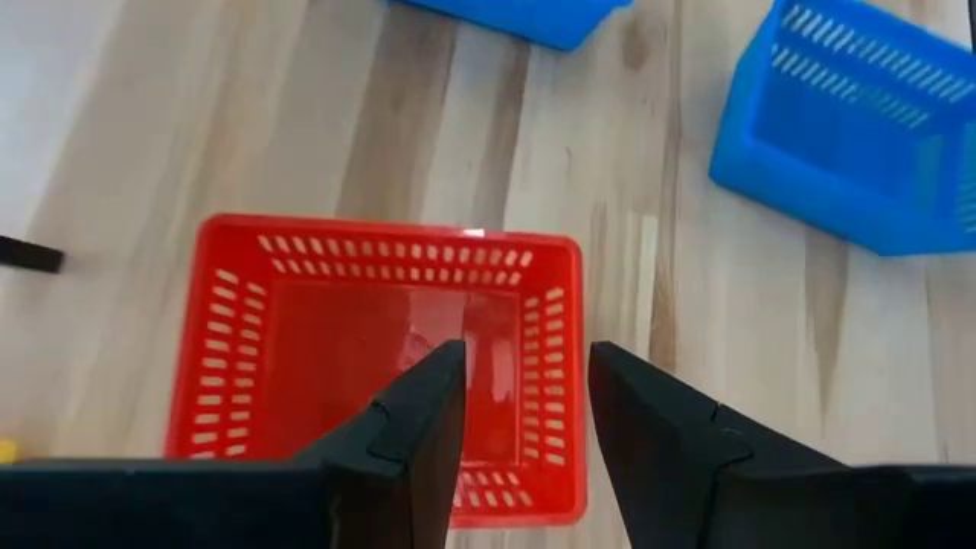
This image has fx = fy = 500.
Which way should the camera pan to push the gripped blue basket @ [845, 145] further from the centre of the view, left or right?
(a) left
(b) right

a

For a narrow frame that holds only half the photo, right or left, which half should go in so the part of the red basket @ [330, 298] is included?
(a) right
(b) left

b

